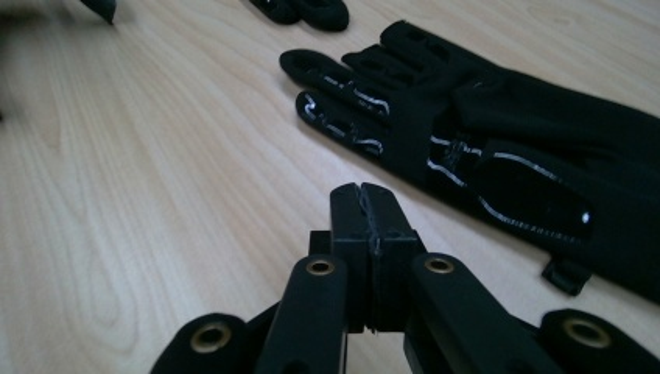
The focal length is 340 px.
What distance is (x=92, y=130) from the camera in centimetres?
18.4

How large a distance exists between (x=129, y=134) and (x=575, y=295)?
0.22 m

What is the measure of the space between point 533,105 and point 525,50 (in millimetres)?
61

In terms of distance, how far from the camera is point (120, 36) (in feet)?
0.75

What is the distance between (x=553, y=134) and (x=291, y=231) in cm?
12.5

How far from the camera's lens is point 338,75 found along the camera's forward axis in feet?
0.60

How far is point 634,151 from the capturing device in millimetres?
151

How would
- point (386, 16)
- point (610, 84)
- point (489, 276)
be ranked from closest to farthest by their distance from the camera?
1. point (489, 276)
2. point (610, 84)
3. point (386, 16)

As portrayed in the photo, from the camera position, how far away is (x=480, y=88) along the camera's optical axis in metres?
0.17

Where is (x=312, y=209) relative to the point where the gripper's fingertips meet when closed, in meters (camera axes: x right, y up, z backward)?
(-0.017, -0.004, -0.041)

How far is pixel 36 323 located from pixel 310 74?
0.16m

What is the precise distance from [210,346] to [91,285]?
116mm

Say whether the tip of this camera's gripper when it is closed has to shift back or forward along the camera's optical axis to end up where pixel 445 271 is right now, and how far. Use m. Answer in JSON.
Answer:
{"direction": "back", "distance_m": 0.046}

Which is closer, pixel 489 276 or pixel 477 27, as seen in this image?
pixel 489 276

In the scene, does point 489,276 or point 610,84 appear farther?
point 610,84

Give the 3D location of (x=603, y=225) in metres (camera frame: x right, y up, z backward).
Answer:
(0.106, -0.015, -0.130)

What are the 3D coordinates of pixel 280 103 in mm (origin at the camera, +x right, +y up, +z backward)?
(-27, 46, -189)

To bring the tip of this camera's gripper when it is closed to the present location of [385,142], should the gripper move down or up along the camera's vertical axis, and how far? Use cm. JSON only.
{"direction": "up", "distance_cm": 2.7}

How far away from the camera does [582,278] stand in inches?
5.10

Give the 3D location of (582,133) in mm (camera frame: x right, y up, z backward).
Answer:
(114, 24, -151)

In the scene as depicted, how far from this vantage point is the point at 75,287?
13.7 centimetres

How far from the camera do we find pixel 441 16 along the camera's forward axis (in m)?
0.23

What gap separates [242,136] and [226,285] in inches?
3.07

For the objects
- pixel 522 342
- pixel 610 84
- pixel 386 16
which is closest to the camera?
pixel 522 342

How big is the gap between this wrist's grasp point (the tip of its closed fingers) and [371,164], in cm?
5.8

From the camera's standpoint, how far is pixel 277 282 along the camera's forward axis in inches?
5.37
